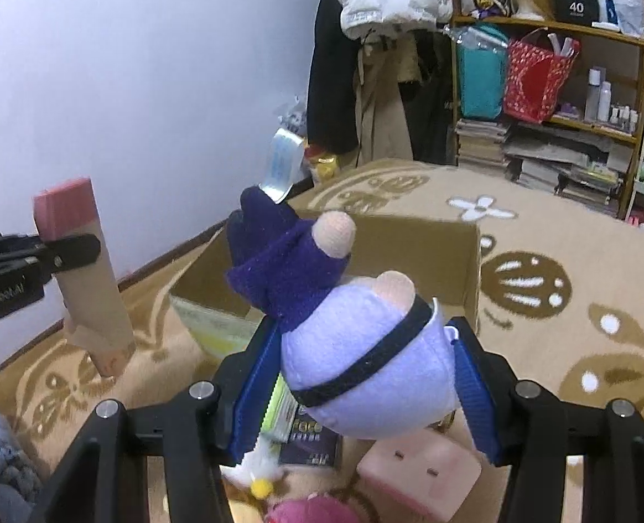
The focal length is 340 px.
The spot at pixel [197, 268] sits 309 mm from the camera.
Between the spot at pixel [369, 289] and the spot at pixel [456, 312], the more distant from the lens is the spot at pixel [456, 312].
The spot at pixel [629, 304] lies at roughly 279 mm from the camera.
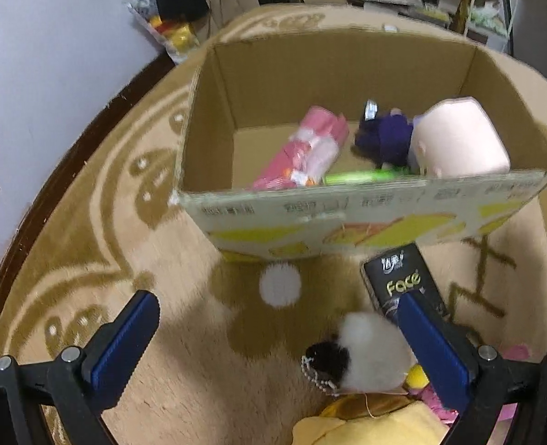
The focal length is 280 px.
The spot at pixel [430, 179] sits 117 mm from the camera.
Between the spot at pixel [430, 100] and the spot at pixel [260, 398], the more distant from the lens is the spot at pixel [430, 100].
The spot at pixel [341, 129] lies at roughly 242 mm from the camera.
